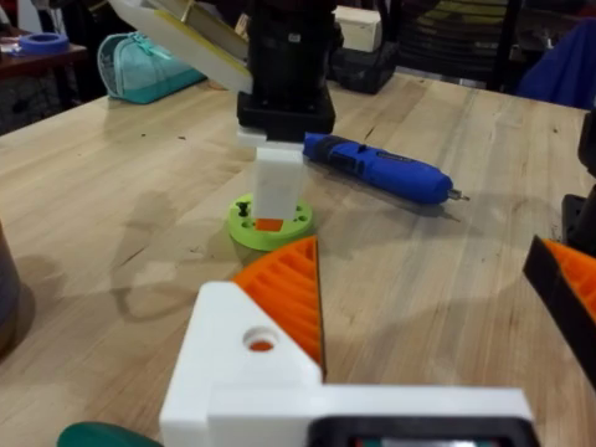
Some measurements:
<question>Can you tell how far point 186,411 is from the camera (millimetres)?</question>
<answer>88</answer>
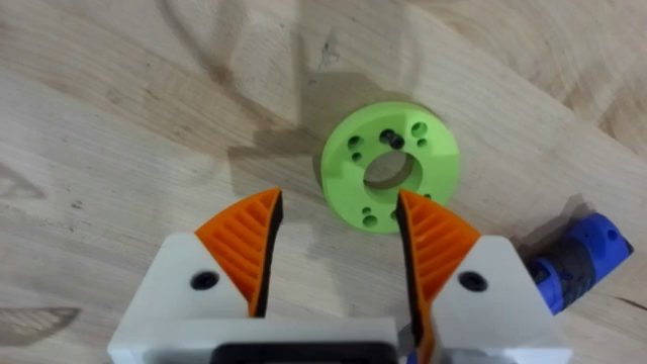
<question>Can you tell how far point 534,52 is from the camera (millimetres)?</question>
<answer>203</answer>
